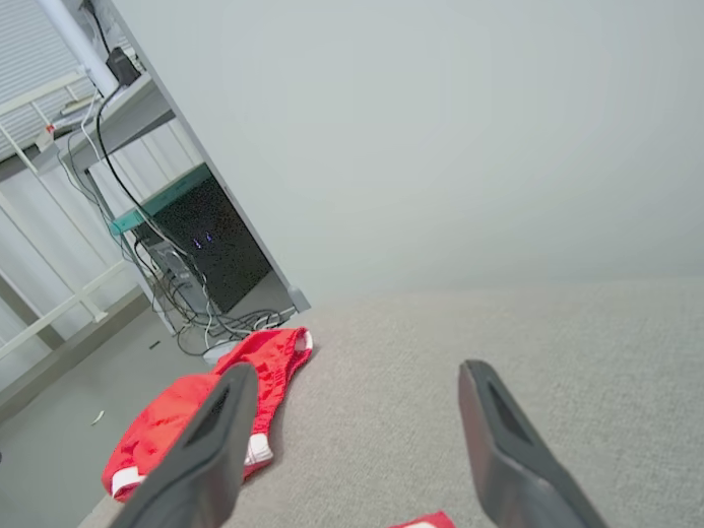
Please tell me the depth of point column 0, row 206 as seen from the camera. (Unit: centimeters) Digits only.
218.5
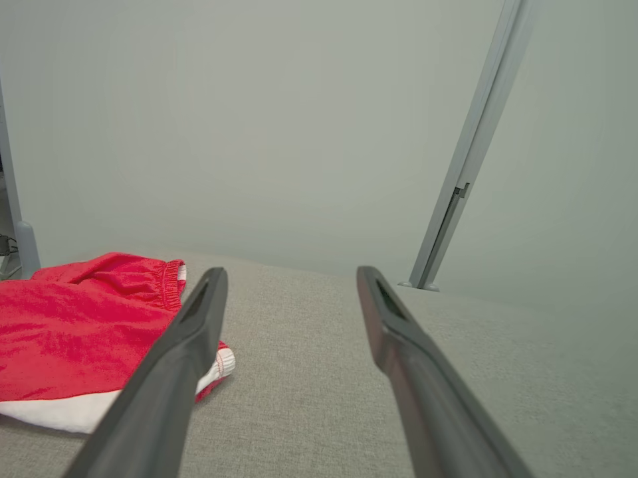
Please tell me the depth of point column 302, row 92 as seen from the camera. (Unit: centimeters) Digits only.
65.8
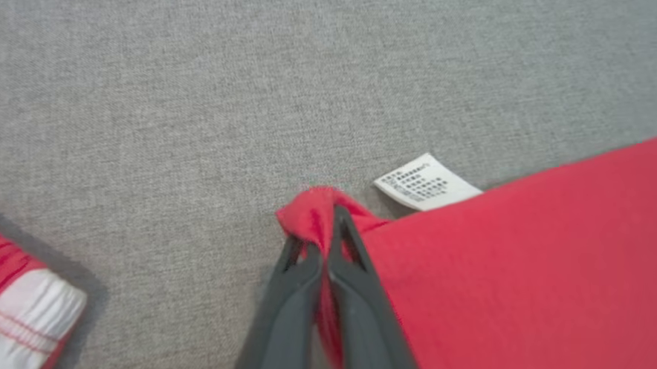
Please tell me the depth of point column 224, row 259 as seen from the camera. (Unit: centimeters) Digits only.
12.8
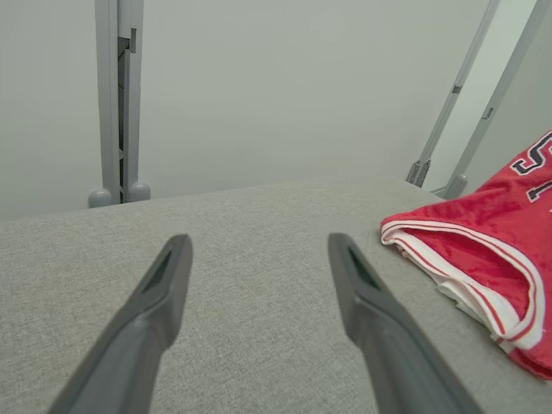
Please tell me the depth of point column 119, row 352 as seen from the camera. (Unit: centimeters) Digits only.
6.3
